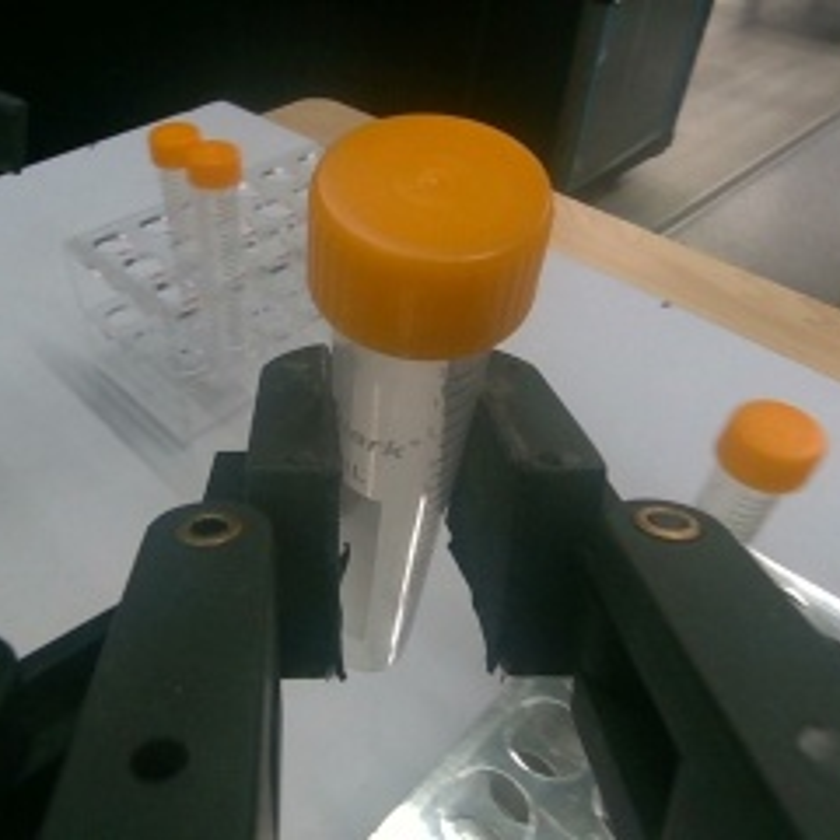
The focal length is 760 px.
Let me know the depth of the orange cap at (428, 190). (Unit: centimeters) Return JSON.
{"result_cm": 6.5}
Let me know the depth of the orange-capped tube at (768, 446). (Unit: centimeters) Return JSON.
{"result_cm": 16.9}
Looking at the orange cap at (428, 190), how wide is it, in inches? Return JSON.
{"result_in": 0.8}
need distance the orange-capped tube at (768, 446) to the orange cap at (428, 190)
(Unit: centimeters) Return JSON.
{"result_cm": 13.9}
